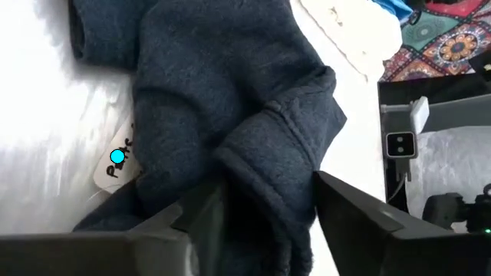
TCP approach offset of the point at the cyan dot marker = 2.1 cm.
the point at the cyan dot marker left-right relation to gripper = Left.
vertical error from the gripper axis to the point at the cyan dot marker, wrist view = Up: 0.4 cm.
